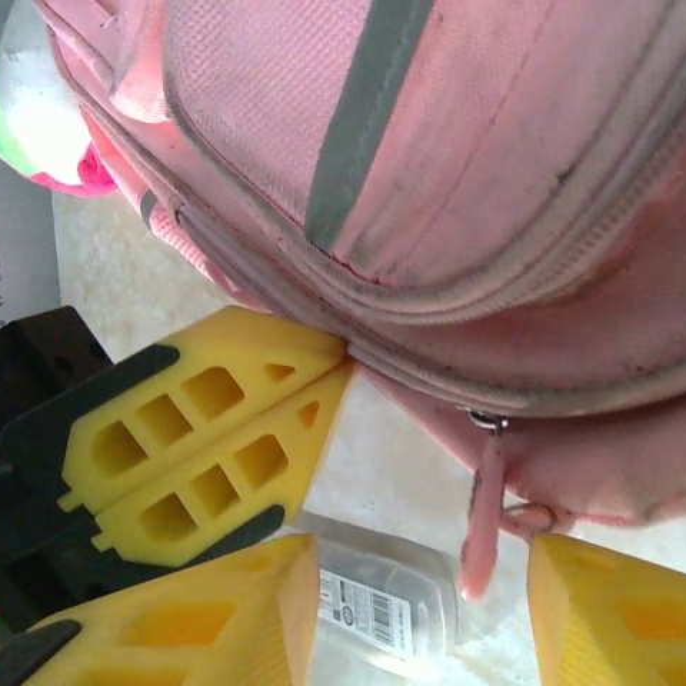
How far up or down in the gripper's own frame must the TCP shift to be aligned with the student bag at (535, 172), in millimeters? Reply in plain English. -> For the arm to point straight at the student bag at (535, 172), its up/down shift in the gripper frame is 59 millimeters up.
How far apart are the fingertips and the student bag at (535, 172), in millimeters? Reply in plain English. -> From the end effector fingertips to the student bag at (535, 172) it is 65 millimeters.
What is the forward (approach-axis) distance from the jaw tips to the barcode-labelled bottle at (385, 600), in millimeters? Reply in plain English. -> In the gripper's forward direction, the gap from the tips to the barcode-labelled bottle at (385, 600) measures 94 millimeters.
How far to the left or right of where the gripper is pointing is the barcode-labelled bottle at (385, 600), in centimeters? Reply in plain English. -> The left-right offset of the barcode-labelled bottle at (385, 600) with respect to the end effector is 1.5 centimeters to the left.
